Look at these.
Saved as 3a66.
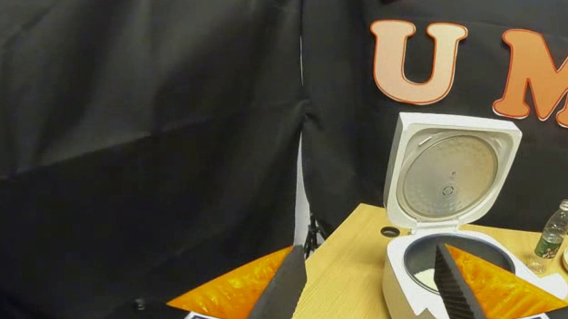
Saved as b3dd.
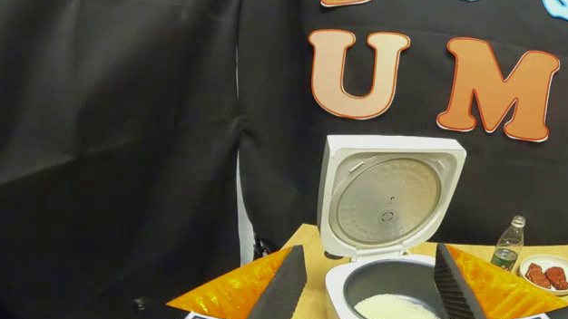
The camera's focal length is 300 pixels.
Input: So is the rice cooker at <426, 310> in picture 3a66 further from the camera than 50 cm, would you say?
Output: no
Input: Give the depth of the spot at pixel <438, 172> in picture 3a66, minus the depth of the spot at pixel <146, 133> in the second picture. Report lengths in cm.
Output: -28.1 cm
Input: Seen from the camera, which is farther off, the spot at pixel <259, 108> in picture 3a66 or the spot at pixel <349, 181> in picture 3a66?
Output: the spot at pixel <349, 181> in picture 3a66
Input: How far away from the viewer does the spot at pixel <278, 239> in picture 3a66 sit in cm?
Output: 115.8 cm
